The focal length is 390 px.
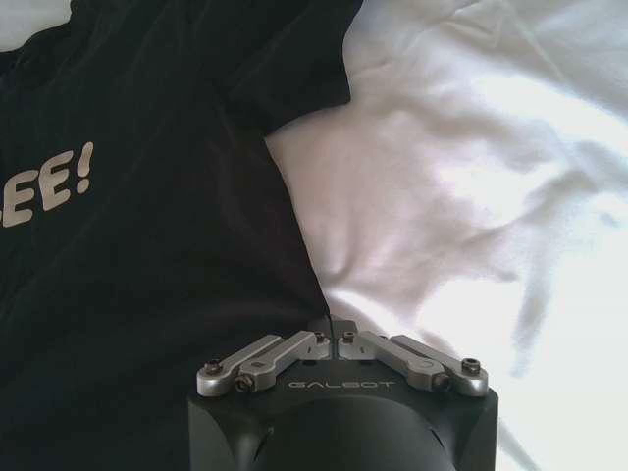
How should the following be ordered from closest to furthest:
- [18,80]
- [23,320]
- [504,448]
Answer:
[504,448]
[23,320]
[18,80]

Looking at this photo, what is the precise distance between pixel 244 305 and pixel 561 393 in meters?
0.179

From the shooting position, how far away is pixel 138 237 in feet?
0.897

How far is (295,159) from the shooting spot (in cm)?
26.4

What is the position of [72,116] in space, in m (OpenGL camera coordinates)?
(-0.217, 0.113, -0.350)

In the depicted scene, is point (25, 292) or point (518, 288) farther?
point (25, 292)

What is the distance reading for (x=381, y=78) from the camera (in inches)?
10.25

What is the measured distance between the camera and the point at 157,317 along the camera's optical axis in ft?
0.833

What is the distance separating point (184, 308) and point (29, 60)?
13.96 inches

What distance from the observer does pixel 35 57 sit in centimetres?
40.6

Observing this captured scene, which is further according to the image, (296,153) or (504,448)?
(296,153)

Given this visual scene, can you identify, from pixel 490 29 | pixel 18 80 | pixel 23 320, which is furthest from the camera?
pixel 18 80

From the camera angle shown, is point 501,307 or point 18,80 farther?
point 18,80

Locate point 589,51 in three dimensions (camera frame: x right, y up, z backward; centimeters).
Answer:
(16.2, 10.9, -22.1)

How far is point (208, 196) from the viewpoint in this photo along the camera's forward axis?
266 mm

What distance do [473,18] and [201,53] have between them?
8.03 inches

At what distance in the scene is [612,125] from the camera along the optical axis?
209 mm

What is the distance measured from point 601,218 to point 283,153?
0.192m

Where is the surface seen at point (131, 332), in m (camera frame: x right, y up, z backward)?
(-0.118, -0.062, -0.256)

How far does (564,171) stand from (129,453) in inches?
12.13

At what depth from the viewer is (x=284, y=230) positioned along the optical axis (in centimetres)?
25.2

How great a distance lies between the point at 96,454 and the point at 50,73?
366 millimetres

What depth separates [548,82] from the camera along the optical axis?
224 millimetres
